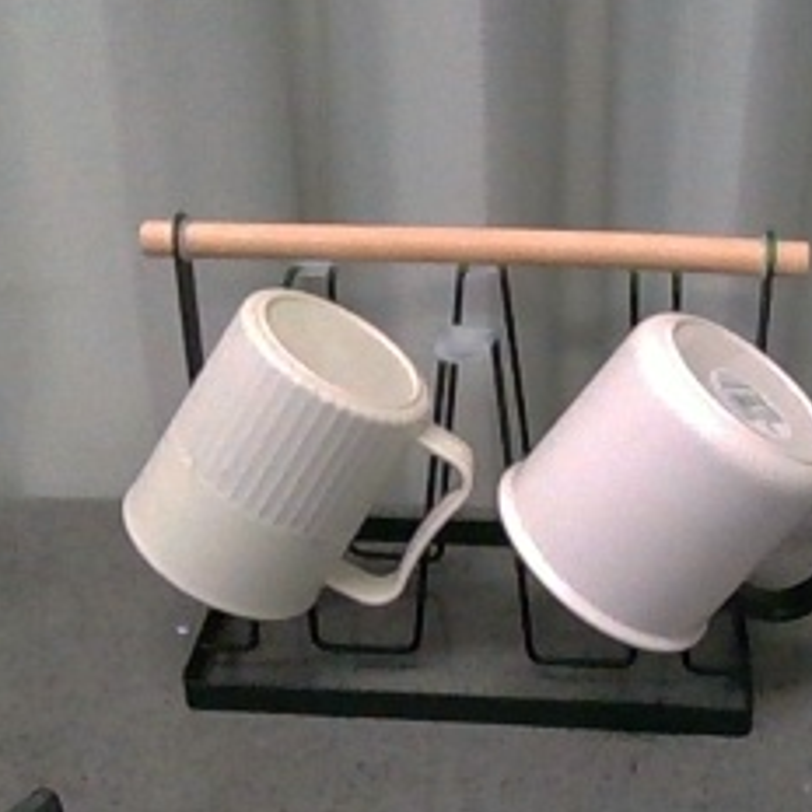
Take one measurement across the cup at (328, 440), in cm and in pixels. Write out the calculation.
Actual size ≈ 11.6 cm
Edges: (222, 611), (391, 341)
Size in pixels = sqrt((391 - 222)^2 + (611 - 341)^2) = 319 px
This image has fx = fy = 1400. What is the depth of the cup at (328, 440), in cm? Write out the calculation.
Distance = focal length * actual size / size in pixels = 1400 * 11.6 / 319 = 50.9 cm
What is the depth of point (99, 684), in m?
0.570
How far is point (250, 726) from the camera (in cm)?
54.8
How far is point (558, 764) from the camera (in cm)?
52.7
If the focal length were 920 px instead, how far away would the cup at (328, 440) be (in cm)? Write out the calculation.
Distance = focal length * actual size / size in pixels = 920 * 11.6 / 319 = 33.5 cm
